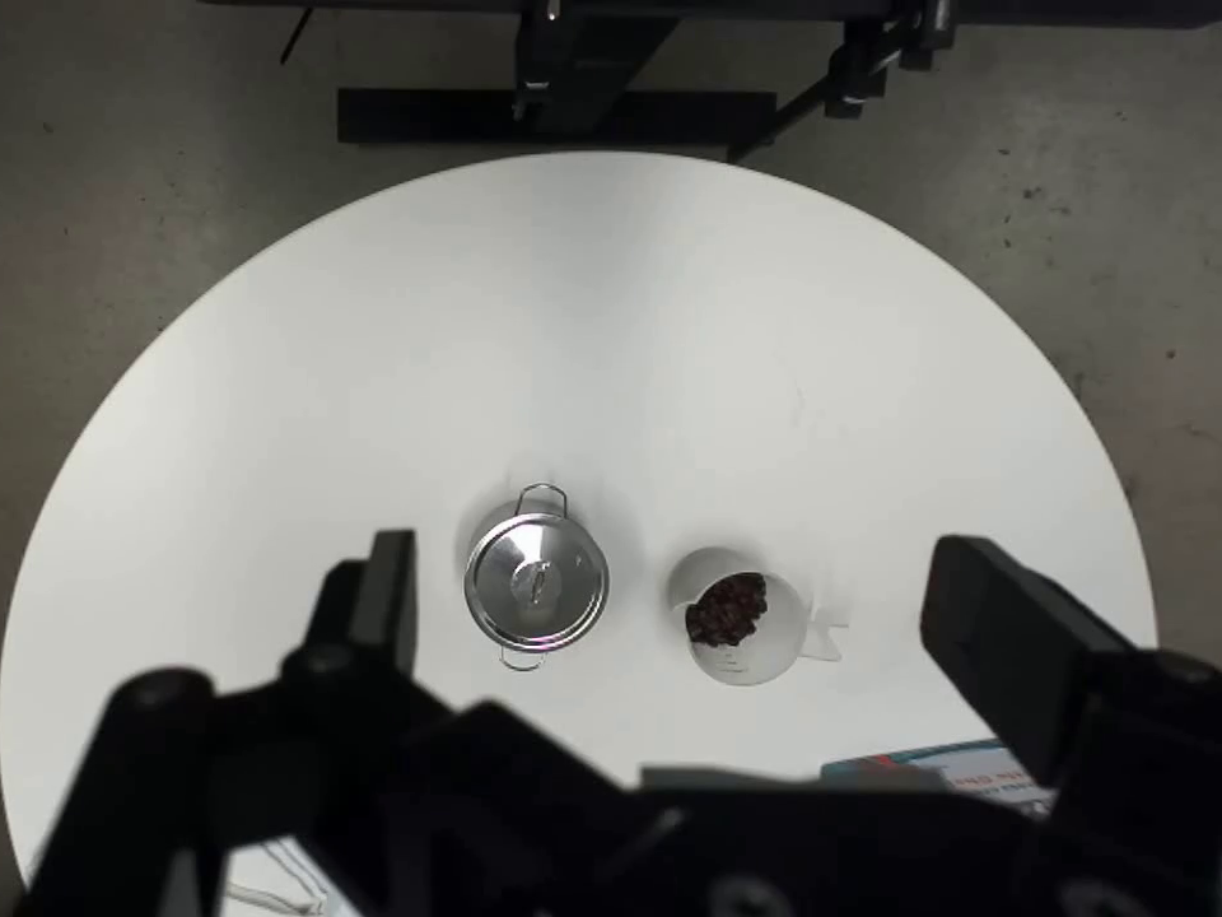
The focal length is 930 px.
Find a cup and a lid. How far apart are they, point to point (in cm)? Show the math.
Cup: at (788, 634), depth: about 65.1 cm
Lid: at (533, 577), depth: about 65.6 cm
Gap across the image: about 18.2 cm
Depth gap = 65.6 - 65.1 = 0.5 cm
Total distance = sqrt(gap across the image^2 + depth gap^2) = sqrt(18.2^2 + 0.5^2) = 18.2 cm
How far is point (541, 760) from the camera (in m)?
0.090
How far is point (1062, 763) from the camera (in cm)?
12.5
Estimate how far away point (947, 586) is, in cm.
15.6
